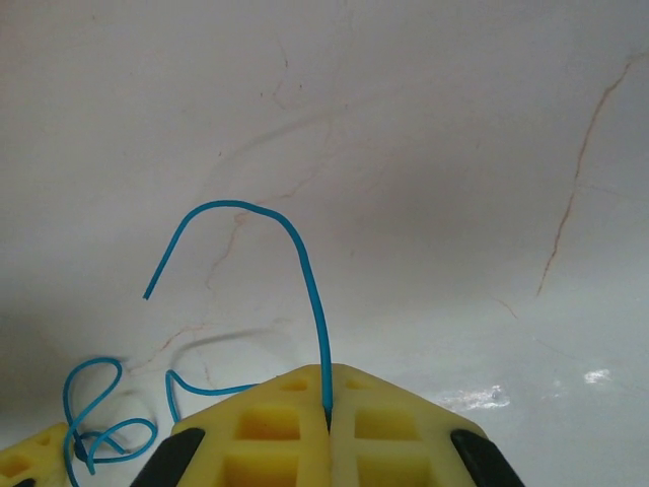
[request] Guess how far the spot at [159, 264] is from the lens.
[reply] 153 millimetres
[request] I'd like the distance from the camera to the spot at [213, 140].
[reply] 141 millimetres
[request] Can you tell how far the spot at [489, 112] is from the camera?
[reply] 121 millimetres
